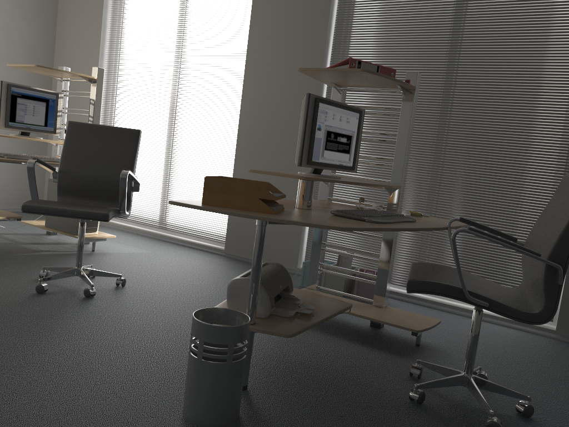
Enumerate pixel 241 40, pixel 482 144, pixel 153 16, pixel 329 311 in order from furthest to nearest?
pixel 153 16, pixel 241 40, pixel 482 144, pixel 329 311

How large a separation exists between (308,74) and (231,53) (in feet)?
7.29

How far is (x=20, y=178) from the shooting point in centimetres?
576

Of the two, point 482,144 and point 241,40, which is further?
point 241,40

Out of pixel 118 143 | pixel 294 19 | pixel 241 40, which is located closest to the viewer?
pixel 118 143

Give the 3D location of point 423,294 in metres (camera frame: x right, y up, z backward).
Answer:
(1.09, -0.64, -3.87)

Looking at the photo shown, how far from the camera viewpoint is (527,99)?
3431mm

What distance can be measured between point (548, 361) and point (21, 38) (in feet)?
19.4

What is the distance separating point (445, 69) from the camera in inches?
146

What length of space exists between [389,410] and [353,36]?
306 centimetres

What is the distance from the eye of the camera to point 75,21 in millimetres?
5680

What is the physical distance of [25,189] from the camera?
5.84 m

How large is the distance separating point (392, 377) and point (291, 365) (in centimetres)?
48

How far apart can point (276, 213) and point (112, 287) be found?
171cm

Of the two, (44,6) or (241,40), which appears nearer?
(241,40)

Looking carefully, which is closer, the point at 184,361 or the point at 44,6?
the point at 184,361

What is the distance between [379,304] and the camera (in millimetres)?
3037

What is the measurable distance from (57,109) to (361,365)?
11.1ft

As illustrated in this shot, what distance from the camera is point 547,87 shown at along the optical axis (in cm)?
337

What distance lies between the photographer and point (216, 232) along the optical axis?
4.83 metres

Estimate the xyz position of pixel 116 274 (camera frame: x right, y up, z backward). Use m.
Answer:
(-1.11, -0.40, -3.24)

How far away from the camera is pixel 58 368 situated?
2.01 metres

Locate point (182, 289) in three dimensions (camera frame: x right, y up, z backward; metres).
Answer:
(-0.70, -0.52, -3.37)
